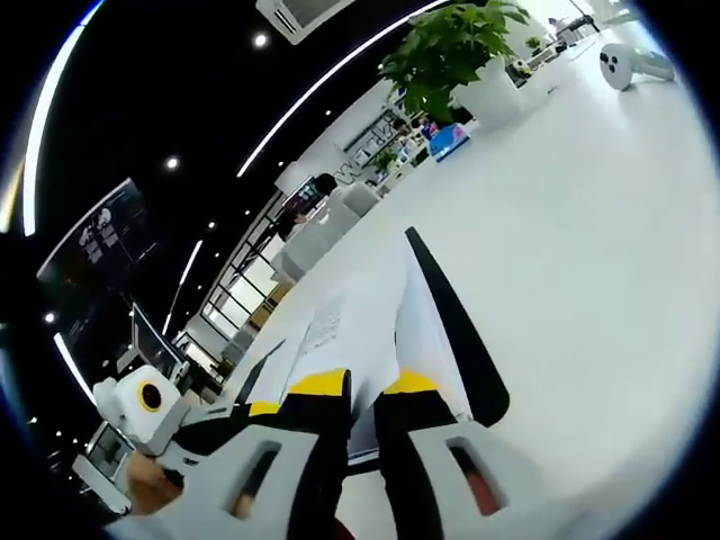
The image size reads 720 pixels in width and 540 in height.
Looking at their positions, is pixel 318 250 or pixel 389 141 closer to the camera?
pixel 318 250

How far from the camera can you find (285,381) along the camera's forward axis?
0.875ft

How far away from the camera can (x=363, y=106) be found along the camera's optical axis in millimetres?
4350

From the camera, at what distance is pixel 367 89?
4.366 meters

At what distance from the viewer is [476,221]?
20.5 cm

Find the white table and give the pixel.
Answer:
(585, 225)

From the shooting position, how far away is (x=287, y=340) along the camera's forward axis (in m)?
0.444

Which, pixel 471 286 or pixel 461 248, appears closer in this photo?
pixel 471 286

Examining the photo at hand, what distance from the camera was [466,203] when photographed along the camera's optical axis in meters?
0.256

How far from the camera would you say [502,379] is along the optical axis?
0.261ft

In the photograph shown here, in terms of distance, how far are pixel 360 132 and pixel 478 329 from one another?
5.315 meters

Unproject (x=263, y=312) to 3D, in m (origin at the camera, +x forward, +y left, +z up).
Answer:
(5.505, 2.447, -1.162)

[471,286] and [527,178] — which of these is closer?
[471,286]

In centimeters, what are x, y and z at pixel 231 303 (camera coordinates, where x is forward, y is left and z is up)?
(531.4, 330.7, -94.8)

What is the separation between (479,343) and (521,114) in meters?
0.502

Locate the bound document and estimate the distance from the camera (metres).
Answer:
(338, 322), 0.274 metres

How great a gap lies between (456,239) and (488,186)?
0.090m

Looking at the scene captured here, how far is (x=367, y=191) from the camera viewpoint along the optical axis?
7.120ft

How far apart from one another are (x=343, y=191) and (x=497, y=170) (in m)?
2.001
